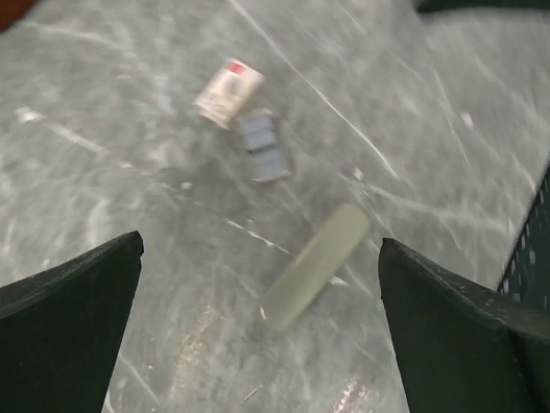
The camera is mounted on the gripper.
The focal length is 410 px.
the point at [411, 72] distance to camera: 36 centimeters
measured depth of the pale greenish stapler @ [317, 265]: 29 centimeters
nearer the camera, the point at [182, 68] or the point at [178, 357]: the point at [178, 357]
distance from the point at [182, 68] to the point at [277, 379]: 27 centimeters
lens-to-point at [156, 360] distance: 31 centimeters
